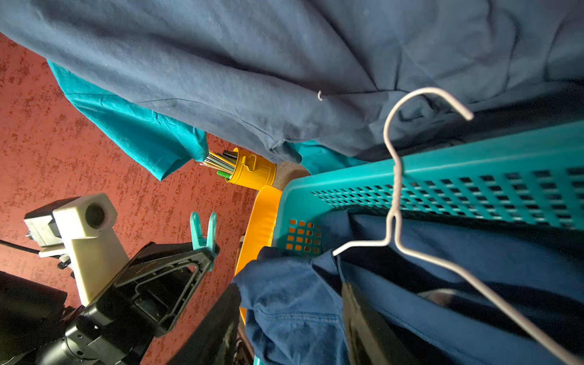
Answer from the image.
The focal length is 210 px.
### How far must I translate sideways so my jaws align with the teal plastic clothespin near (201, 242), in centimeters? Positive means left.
8.4

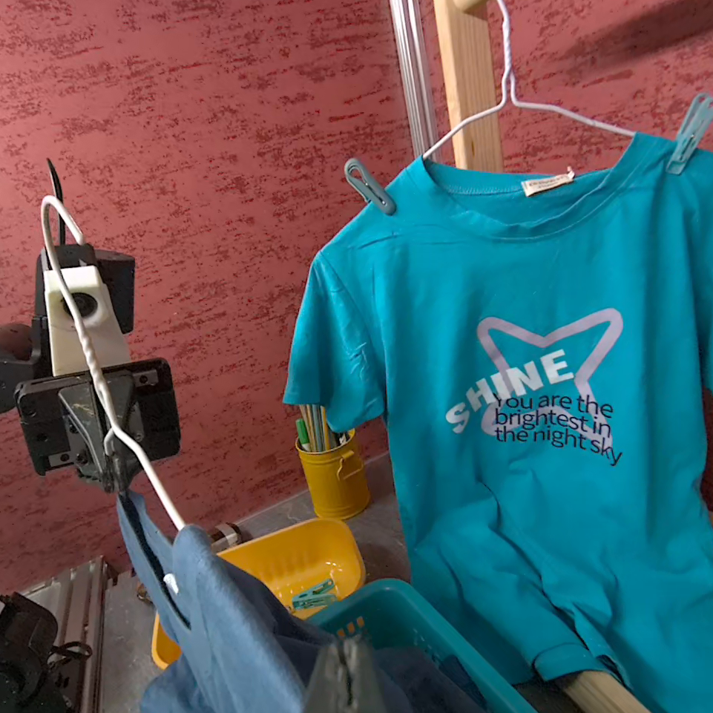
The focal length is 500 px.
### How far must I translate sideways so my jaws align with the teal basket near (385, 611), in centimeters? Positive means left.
-4.1

